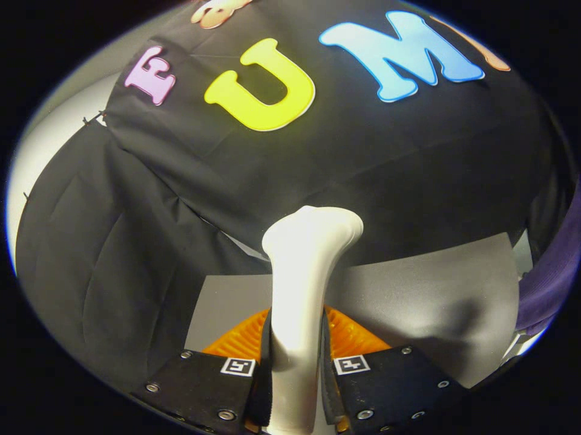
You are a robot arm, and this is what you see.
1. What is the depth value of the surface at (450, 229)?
0.519 m
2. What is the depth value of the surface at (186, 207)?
0.804 m
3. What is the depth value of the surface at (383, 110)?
0.394 m
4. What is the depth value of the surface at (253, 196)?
0.743 m
